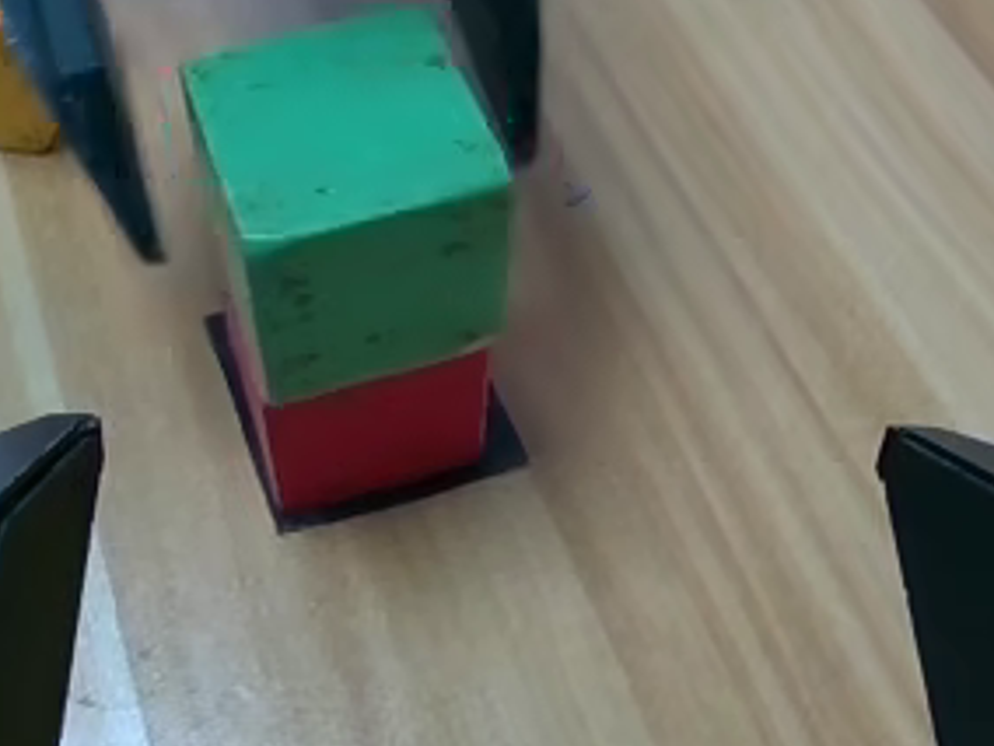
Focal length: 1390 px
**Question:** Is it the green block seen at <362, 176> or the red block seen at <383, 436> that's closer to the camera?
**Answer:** green block

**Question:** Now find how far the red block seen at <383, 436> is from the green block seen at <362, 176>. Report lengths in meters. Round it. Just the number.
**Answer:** 0.06

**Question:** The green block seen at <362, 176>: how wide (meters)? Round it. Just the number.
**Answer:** 0.04

